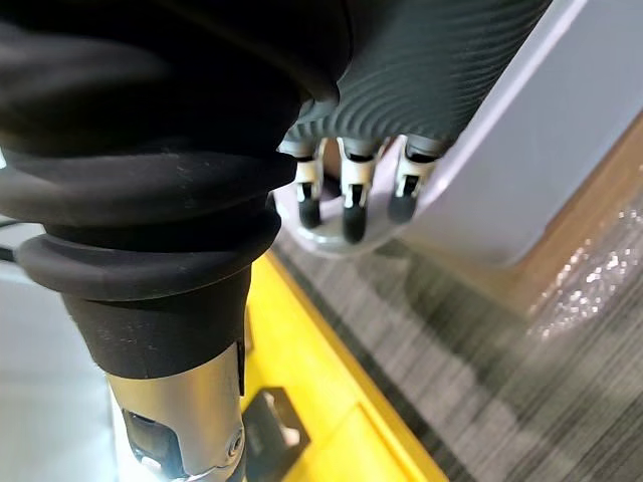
Is the point at (583,462) out past 20 cm from the camera?
A. Yes
B. No
A.
8 cm: is the point at (210,303) farther than that from the camera?
A. No
B. Yes
A.
Which is nearest the camera out of the point at (441,369) and the point at (412,133)?
A. the point at (441,369)
B. the point at (412,133)
B.
Does the point at (162,179) lie beyond 3 cm of the camera?
A. Yes
B. No
A.
At what distance from the camera does the point at (443,133) appear?
A. 2.2 cm
B. 10.3 cm
C. 1.0 cm
D. 4.8 cm
B.
Please verify whether the lens is less than 100 cm from the point at (366,310).
A. Yes
B. No
A.
